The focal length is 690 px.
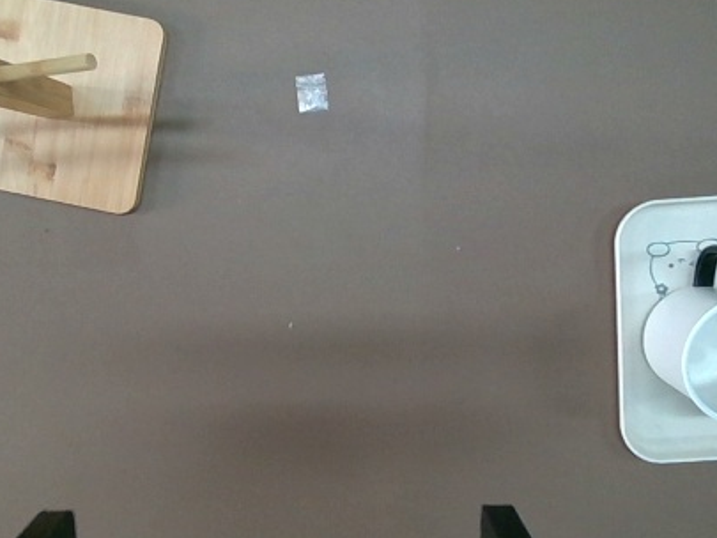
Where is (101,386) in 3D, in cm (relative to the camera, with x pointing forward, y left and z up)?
(57.8, 22.0, -10.1)

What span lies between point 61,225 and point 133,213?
2.49 inches

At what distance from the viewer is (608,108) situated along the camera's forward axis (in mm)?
558

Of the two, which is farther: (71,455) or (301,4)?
(71,455)

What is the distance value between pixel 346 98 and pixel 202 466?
1.096ft

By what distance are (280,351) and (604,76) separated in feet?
1.132

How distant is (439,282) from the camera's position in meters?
0.572

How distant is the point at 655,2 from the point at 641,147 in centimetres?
11.4

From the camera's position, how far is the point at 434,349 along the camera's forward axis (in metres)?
0.577

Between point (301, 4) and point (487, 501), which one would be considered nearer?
point (301, 4)

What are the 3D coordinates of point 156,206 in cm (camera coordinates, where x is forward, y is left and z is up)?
(56.3, 16.8, 5.2)

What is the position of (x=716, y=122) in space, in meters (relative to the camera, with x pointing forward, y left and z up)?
(0.560, -0.286, 0.117)

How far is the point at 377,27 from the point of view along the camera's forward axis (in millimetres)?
550

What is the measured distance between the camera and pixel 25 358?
0.575 m

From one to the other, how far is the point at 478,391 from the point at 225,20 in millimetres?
370

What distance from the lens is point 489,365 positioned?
0.579m

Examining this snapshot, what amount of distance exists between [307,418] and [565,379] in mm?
219

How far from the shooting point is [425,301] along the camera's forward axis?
1.881 ft

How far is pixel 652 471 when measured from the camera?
0.590m

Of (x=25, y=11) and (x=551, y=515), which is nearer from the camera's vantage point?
(x=25, y=11)

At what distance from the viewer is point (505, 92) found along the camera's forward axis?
55.6 centimetres
